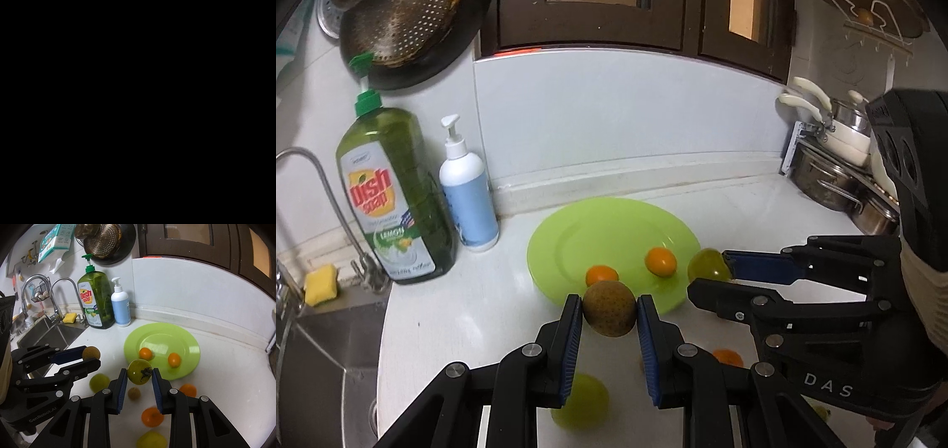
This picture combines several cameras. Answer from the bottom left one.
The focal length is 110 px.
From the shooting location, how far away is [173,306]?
36.9cm

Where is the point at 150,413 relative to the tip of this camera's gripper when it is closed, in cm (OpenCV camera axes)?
(1.9, 8.8, 2.8)

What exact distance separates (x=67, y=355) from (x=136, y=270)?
0.351 meters

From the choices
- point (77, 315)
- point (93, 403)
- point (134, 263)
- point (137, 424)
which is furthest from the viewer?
point (77, 315)

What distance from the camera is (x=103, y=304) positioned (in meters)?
0.336

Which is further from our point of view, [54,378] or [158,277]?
[158,277]

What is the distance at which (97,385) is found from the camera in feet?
0.629

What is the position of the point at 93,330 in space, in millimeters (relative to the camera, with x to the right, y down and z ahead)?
(-189, -47, 404)

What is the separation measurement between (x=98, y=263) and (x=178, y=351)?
448mm

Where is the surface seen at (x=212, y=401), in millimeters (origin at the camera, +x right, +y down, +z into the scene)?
(54, 44, 56)

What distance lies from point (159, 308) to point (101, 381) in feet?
1.076

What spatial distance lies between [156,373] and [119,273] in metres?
0.392

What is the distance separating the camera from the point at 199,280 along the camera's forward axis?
0.263 meters

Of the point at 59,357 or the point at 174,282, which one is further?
the point at 174,282

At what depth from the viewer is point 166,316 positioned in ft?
1.281

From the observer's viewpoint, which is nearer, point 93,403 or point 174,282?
point 93,403

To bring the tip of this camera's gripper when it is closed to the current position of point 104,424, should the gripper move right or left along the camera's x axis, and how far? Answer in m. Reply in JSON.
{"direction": "left", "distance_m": 0.021}

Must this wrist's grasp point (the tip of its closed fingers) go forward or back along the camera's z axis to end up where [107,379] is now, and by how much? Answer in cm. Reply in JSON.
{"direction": "forward", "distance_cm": 7.9}

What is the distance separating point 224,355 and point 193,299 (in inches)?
8.61

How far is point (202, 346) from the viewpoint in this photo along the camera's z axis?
0.309 metres

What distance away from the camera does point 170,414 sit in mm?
176

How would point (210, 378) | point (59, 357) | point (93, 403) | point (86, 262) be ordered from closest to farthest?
point (93, 403), point (59, 357), point (210, 378), point (86, 262)

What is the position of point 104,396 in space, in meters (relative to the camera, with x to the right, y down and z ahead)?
(-0.026, 0.041, 0.070)

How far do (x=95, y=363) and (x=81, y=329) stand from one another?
407 millimetres

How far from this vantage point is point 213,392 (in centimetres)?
19.5

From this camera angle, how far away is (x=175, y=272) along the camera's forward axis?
27.8cm

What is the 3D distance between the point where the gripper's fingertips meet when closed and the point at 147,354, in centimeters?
13.6
